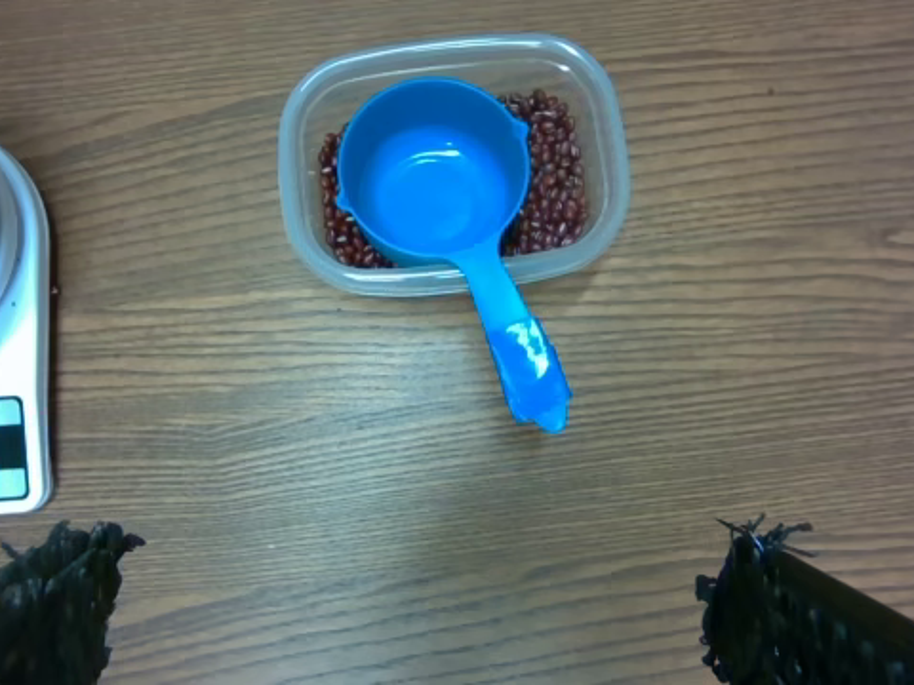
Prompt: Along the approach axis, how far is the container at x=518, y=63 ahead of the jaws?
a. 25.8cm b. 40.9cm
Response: a

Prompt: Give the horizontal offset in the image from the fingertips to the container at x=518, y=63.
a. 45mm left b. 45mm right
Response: b

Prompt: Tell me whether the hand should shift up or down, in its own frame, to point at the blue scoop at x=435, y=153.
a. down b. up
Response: b

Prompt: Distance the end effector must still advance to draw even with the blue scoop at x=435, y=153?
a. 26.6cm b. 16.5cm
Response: a

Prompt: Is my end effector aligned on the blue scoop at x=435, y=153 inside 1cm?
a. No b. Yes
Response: a

